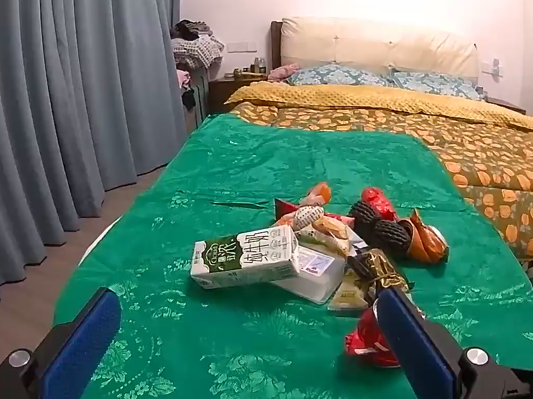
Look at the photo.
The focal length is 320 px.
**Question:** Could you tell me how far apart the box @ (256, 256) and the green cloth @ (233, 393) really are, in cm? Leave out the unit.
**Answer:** 14.5

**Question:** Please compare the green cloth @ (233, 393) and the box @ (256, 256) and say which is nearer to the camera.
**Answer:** green cloth

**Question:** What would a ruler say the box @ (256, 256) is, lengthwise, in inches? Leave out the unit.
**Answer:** 4.8

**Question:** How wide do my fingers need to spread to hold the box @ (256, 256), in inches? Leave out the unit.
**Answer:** 2.3

